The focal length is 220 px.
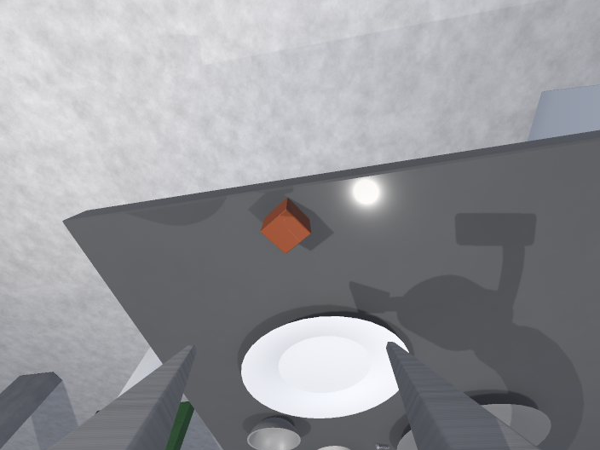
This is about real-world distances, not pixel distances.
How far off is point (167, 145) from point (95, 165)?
0.30 meters

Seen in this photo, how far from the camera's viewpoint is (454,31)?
2.184 feet

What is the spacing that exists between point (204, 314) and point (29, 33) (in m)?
1.05

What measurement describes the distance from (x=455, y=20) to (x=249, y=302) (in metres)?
0.97

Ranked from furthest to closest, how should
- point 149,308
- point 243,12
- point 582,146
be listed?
point 243,12 > point 149,308 > point 582,146

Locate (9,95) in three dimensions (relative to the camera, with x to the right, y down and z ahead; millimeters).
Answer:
(-965, -429, 717)

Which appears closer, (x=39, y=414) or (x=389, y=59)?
(x=389, y=59)

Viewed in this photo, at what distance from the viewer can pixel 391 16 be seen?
0.65 metres

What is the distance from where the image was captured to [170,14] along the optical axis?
0.64 m

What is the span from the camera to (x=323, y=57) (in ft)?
2.26

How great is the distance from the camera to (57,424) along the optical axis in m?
1.64

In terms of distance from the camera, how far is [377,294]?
0.800ft

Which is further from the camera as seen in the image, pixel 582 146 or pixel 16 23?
pixel 16 23

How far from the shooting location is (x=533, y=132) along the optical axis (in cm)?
78.0

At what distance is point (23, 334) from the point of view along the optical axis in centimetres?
120.9

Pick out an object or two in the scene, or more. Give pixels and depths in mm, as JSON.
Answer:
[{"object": "cube", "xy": [286, 226], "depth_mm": 172}, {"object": "bowl", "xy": [274, 435], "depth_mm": 373}, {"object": "plate", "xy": [321, 367], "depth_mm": 294}]

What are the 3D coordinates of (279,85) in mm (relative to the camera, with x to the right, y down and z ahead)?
(-68, -459, 718)

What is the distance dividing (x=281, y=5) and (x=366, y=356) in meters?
0.90
